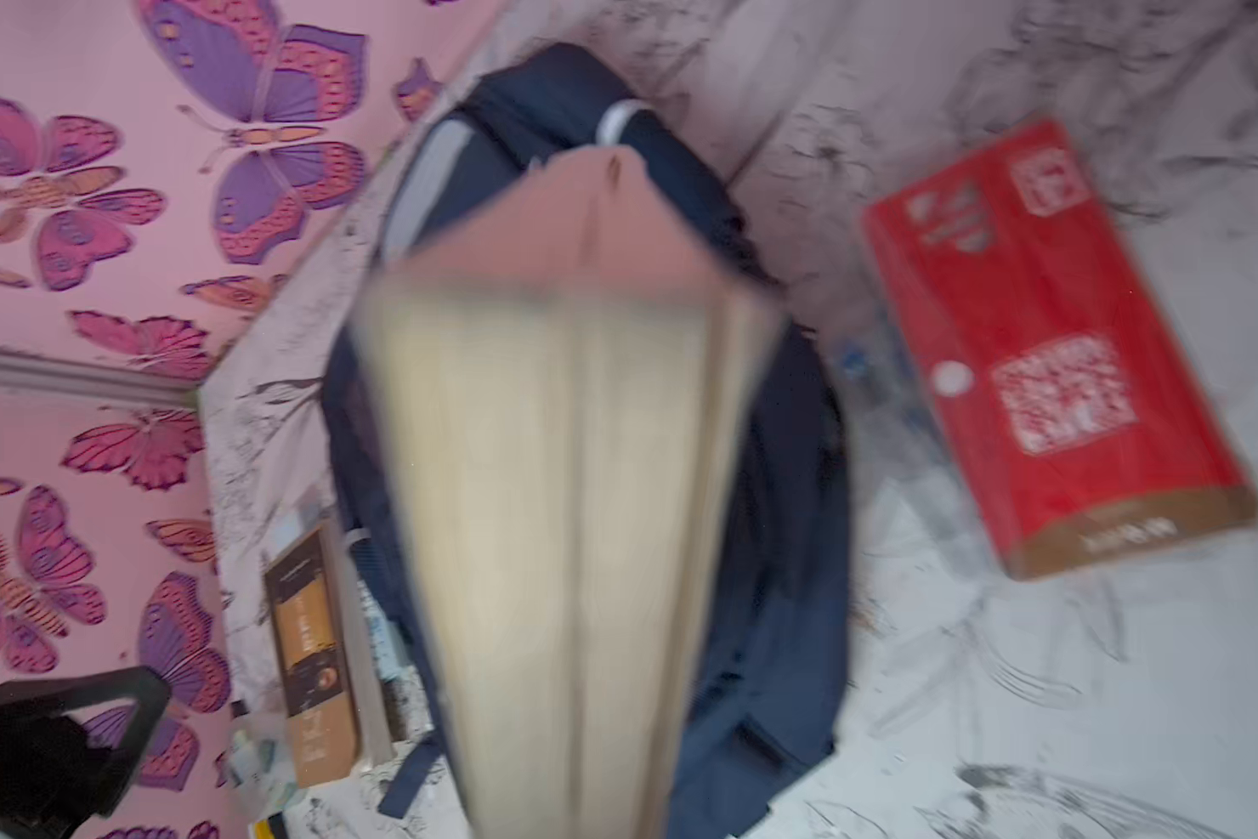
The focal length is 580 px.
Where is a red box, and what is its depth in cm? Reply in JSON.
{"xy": [1098, 465], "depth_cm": 21.3}
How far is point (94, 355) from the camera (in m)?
0.758
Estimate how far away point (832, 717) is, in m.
0.265
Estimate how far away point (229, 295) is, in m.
0.709
